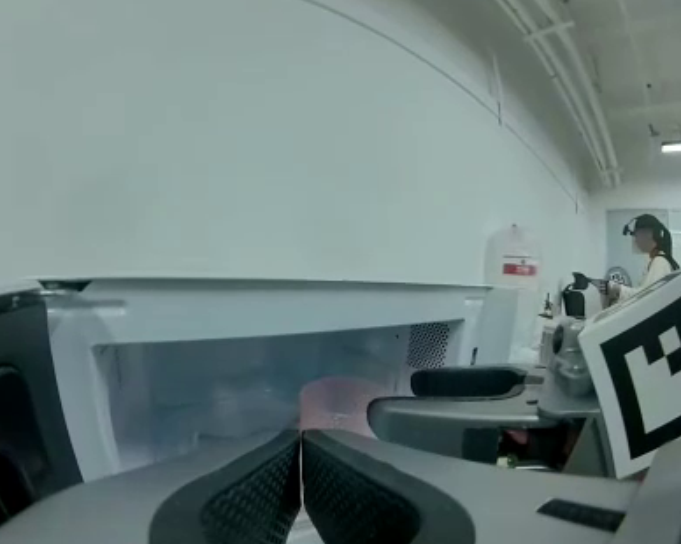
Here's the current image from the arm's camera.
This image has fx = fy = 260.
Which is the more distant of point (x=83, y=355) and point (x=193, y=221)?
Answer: point (x=193, y=221)
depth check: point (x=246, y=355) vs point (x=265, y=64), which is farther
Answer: point (x=265, y=64)
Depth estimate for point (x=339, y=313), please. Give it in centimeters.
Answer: 15.4 centimetres
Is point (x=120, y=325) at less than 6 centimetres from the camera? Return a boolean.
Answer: false
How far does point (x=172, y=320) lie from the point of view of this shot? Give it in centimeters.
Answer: 10.2 centimetres
